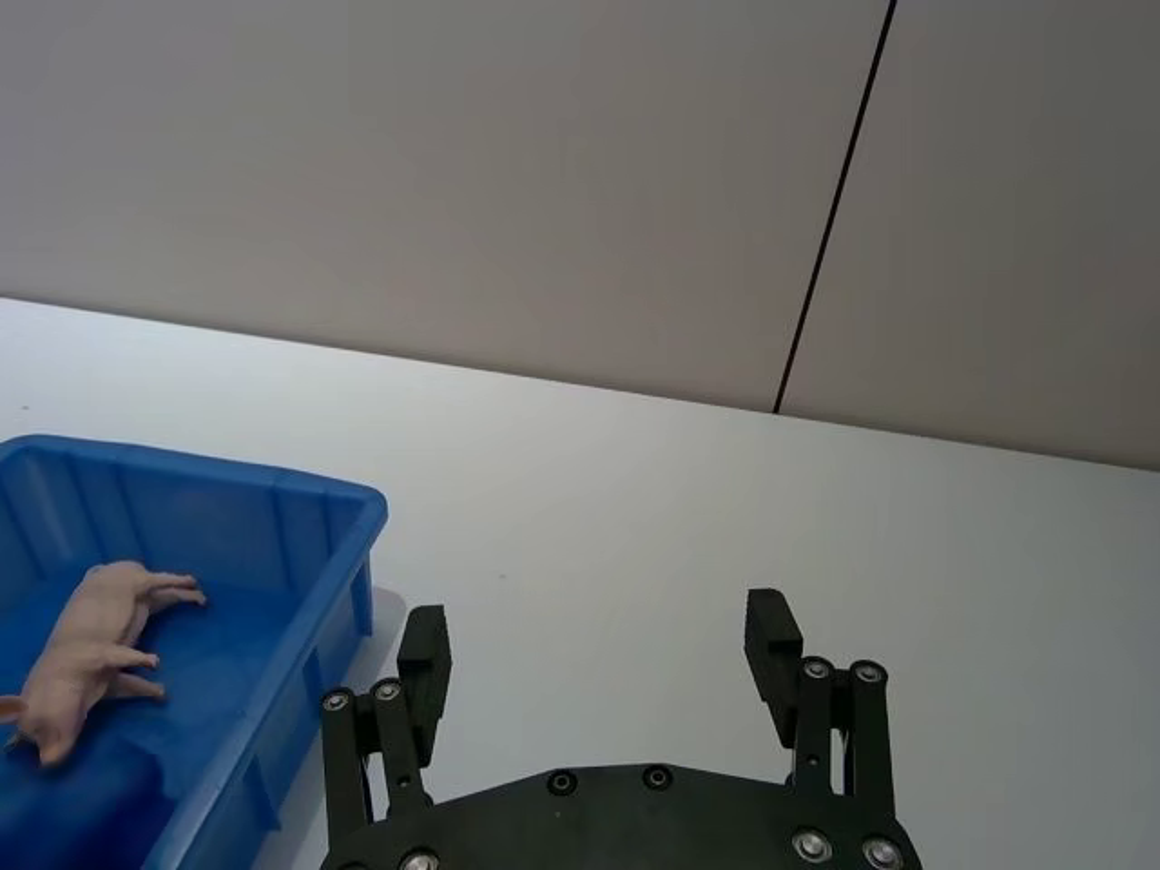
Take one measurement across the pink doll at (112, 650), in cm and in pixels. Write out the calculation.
Physical size: about 8.5 cm
Edge pixels: (40, 757), (166, 573)
Size in the image = sqrt((166 - 40)^2 + (757 - 573)^2) = 223 px
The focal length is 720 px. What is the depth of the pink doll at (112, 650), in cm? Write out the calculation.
Distance from the camera = focal length * physical size / size in the image = 720 * 8.5 / 223 = 27.4 cm
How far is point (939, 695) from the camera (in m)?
0.348
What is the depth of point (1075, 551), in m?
0.452
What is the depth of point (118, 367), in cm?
51.6
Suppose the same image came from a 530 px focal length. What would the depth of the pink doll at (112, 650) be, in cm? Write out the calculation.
Distance from the camera = focal length * physical size / size in the image = 530 * 8.5 / 223 = 20.2 cm
